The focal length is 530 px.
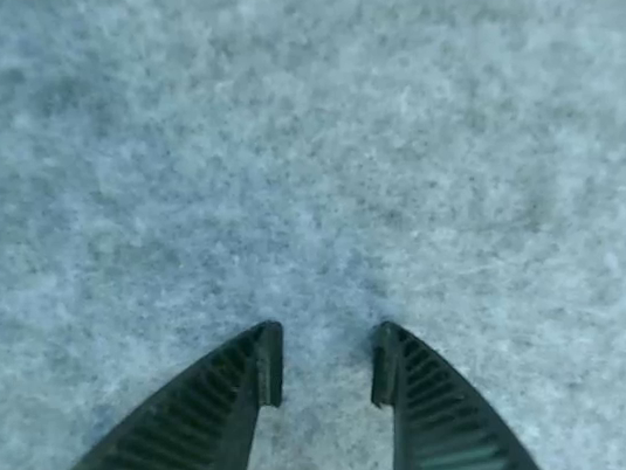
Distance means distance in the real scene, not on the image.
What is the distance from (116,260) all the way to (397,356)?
6.3cm

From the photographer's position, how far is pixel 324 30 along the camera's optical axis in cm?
10.6

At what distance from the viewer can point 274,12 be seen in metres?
0.105

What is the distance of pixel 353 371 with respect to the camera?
120 millimetres

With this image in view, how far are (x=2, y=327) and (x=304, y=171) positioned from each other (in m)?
0.075

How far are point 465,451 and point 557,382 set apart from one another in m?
0.049

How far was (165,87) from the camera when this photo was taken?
0.108 metres

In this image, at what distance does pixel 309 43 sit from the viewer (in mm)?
106

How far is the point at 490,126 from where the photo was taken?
0.360 ft

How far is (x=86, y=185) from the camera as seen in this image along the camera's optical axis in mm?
111

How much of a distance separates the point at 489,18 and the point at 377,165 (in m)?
0.036

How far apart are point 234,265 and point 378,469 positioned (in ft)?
0.195

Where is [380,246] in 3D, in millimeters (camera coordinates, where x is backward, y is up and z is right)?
(-115, -2, 15)

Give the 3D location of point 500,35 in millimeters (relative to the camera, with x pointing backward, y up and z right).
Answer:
(-106, 40, 38)

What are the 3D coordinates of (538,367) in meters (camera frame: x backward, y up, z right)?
(-0.120, -0.030, 0.051)

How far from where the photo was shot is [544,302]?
0.117 meters

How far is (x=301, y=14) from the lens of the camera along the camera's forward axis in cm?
10.5

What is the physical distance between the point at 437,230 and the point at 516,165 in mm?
21
